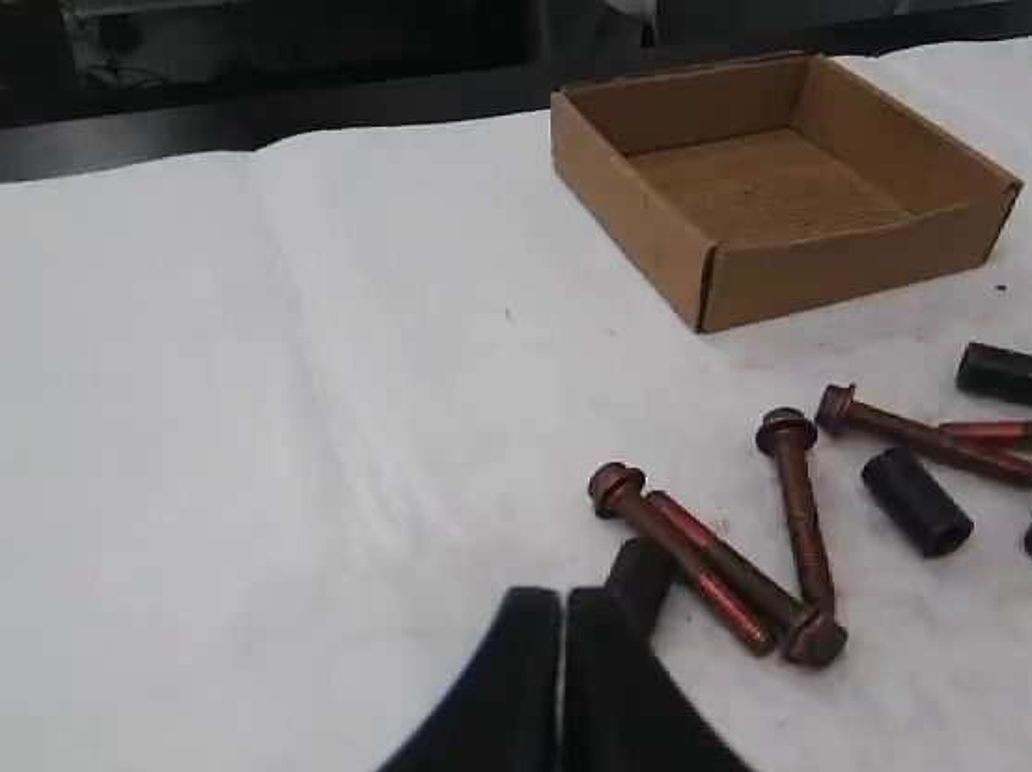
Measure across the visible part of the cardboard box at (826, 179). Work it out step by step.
Physical span ≈ 16.6 cm
Edges: (595, 216), (980, 155)
Span in the image = √((980 - 595)² + (216 - 155)²) = 390 px
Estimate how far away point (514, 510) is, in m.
0.288
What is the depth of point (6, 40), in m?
1.464
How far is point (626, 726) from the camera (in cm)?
8.3
